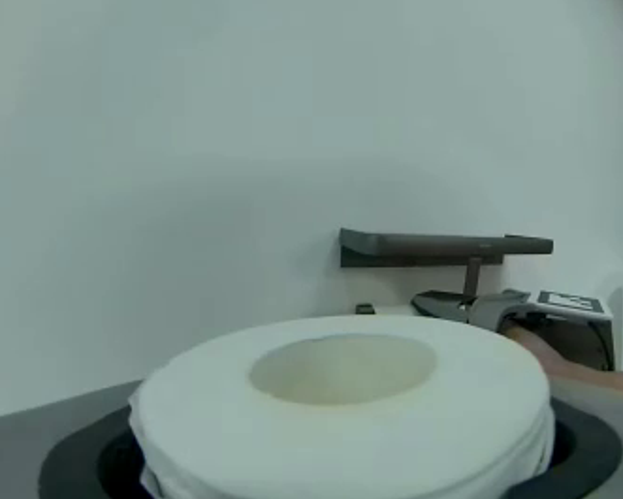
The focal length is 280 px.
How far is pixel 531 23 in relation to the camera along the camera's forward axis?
0.42m

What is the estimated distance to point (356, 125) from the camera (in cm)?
35.8

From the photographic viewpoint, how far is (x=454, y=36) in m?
0.38

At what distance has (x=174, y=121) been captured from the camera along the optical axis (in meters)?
0.32

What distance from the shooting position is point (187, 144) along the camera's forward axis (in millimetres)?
323

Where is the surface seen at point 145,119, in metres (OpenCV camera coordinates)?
(-0.208, -0.158, 0.312)

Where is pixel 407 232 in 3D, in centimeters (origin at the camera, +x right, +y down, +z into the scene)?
(13.1, -2.3, 37.4)

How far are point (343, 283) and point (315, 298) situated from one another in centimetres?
4.1

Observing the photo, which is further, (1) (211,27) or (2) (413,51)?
(2) (413,51)

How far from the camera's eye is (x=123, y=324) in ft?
1.05

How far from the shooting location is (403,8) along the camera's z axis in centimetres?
36.4

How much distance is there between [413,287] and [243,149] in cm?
28.8

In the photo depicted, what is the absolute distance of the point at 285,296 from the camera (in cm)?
35.0

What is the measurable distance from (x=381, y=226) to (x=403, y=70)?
0.24 metres

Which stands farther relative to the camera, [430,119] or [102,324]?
[430,119]

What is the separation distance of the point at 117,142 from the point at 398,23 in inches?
17.42
